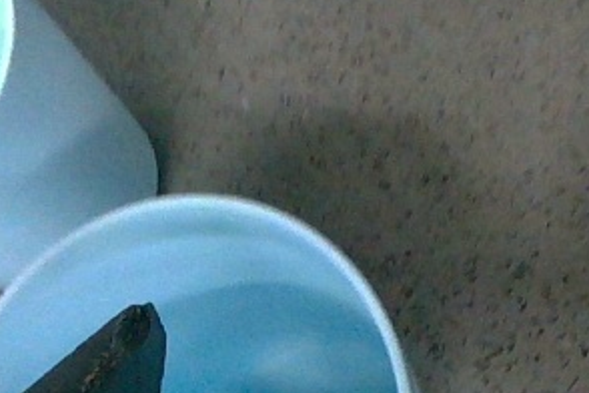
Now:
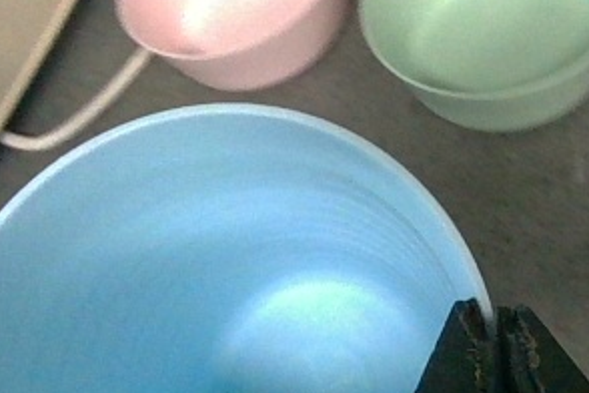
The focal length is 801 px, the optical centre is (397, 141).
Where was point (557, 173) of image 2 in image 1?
out of view
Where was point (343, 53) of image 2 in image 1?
out of view
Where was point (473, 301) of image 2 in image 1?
on the gripper
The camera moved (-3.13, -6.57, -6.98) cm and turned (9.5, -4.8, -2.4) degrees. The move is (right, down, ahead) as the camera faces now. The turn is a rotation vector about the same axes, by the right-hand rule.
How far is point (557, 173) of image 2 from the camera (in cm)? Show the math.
Same point in image 1: out of view, so can't triangulate
Estimated depth ≈ 33.6 cm
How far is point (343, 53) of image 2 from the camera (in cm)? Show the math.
Same point in image 1: out of view, so can't triangulate
Estimated depth ≈ 39.6 cm
